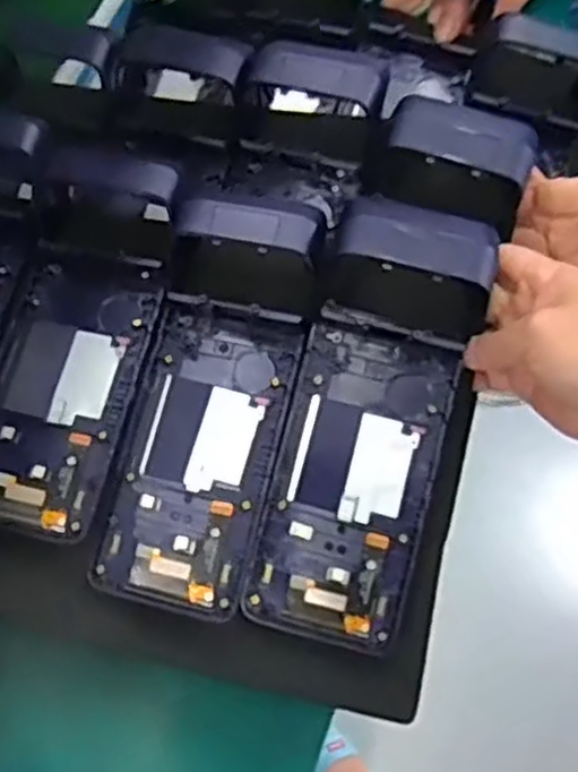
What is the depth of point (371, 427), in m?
0.40
